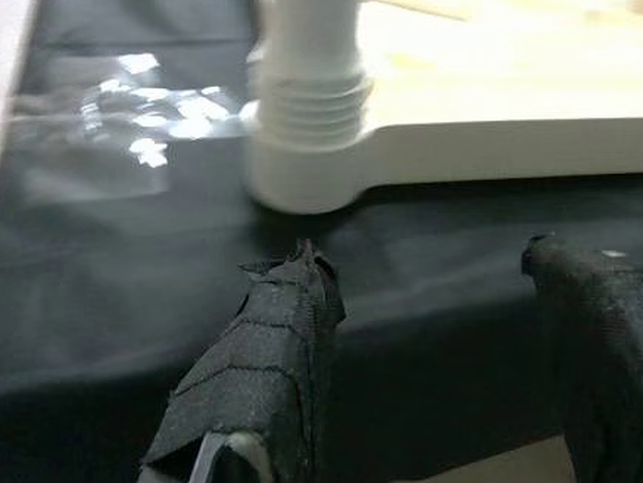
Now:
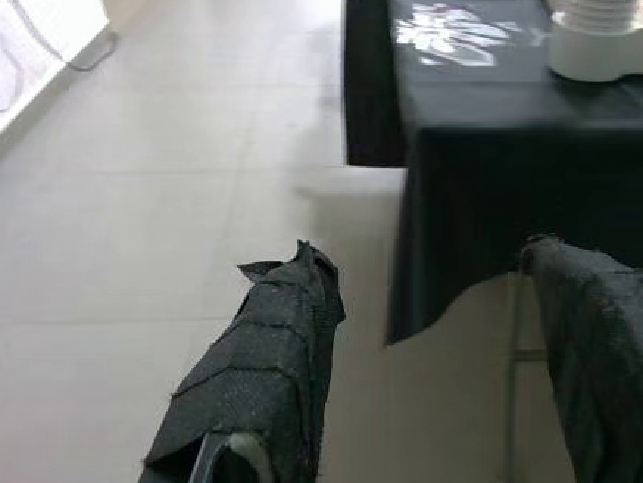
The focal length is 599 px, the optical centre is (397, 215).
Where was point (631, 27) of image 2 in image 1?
[362, 131]
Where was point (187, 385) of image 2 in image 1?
on the gripper
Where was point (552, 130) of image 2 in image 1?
hidden
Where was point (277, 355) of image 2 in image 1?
on the gripper
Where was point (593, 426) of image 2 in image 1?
on the gripper
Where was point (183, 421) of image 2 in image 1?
on the gripper
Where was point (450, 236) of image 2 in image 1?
out of view
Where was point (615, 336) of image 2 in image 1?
on the gripper
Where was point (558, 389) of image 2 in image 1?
on the gripper
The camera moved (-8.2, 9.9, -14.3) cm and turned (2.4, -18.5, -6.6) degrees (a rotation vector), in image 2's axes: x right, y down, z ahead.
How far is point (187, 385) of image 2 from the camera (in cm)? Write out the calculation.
Same point in image 1: it moves with the camera, so can't triangulate
Depth ≈ 6.9 cm
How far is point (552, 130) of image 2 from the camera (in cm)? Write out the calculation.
Same point in image 1: hidden, so can't triangulate
Depth ≈ 34.1 cm
